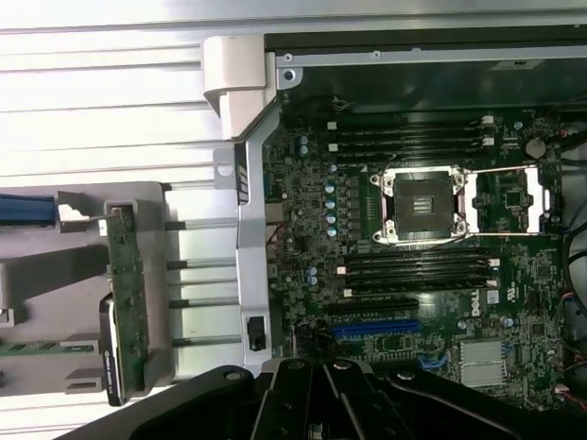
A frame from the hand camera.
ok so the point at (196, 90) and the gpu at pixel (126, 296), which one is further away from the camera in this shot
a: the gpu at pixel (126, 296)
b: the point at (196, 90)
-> b: the point at (196, 90)
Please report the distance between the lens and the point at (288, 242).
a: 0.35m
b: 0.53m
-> a: 0.35m
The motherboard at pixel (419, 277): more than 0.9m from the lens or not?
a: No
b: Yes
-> a: No
